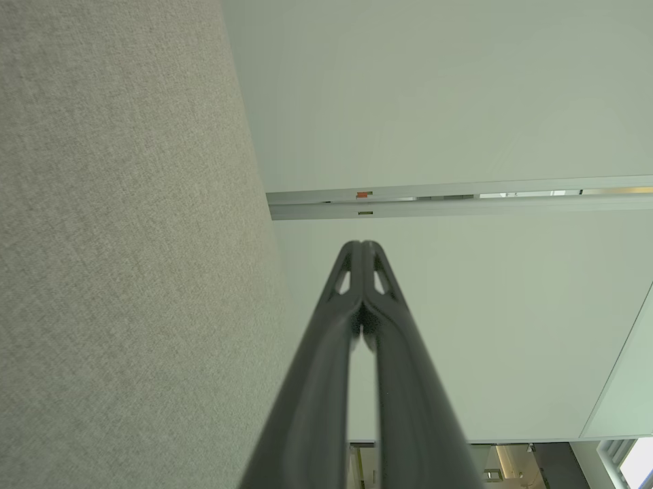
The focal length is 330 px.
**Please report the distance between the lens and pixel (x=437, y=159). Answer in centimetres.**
That's 68.9cm.

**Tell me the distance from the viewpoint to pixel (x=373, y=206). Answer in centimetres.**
76.5cm, roughly.

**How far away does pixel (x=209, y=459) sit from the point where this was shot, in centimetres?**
Roughly 27.7cm.

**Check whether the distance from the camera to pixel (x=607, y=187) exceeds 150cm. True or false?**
False

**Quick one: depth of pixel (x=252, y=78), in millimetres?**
655mm from the camera.

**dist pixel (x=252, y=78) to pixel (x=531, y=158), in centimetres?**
Around 59.9cm.

